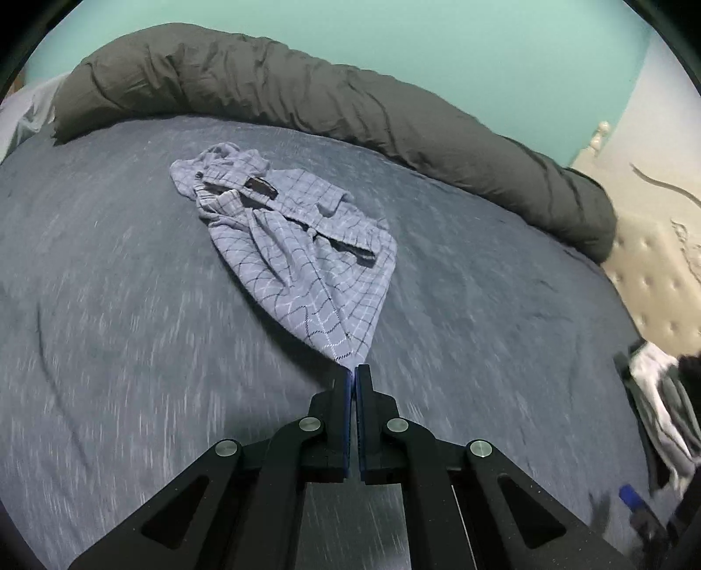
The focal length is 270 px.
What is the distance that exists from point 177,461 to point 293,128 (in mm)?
523

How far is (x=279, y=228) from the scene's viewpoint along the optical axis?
199mm

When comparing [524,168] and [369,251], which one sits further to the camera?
[524,168]

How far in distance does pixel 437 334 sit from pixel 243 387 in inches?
6.93

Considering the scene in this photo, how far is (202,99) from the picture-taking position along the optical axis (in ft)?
1.106

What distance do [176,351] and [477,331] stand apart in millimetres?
278

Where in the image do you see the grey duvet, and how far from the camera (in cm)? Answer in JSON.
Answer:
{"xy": [306, 95], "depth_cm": 40.0}

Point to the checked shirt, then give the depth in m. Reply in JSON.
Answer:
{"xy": [298, 246], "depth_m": 0.187}

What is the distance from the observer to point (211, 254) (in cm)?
20.7

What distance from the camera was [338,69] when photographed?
17.77 inches

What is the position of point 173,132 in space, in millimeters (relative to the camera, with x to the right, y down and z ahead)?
(-299, -280, 316)

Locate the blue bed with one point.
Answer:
(108, 308)

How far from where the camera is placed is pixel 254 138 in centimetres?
36.9

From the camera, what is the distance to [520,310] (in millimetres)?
333

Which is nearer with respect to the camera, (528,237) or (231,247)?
(231,247)

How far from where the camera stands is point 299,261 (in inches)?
6.96

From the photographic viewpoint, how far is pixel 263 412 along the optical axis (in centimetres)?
14.9

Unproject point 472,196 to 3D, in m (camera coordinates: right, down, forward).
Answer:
(0.285, -0.243, 0.561)

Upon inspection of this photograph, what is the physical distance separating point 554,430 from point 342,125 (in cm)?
58.3

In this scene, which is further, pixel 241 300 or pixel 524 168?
pixel 524 168
